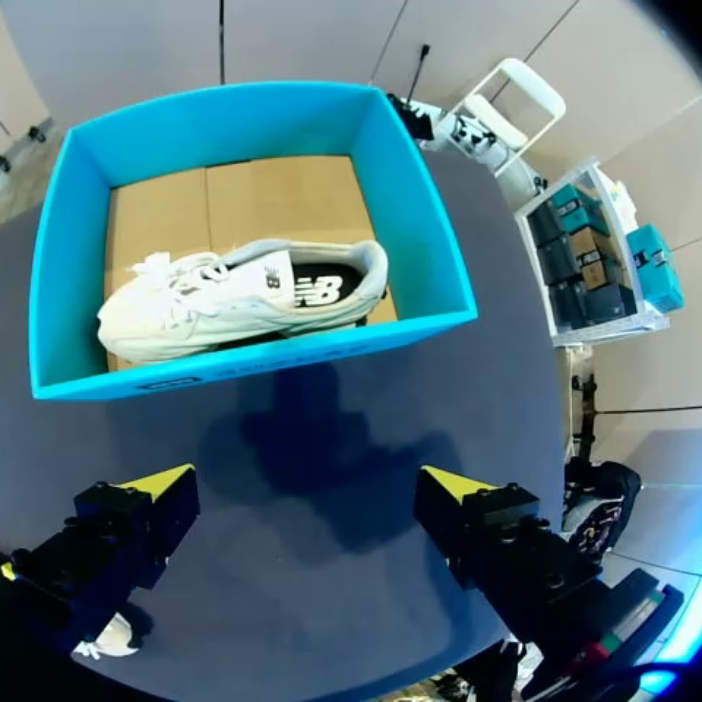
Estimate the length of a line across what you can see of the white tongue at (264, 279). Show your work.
Physical span: about 5.4 cm
Opposite edges: (228, 279), (293, 279)
Span in the image = 293 - 228 = 65 px
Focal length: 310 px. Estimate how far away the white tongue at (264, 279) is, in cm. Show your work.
Distance = focal length * physical span / span in the image = 310 * 5.4 / 65 = 25.8 cm
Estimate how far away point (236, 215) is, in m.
0.35
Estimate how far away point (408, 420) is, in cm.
35.8
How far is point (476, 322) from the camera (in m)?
0.39
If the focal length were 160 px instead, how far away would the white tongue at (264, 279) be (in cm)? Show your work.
Distance = focal length * physical span / span in the image = 160 * 5.4 / 65 = 13.3 cm
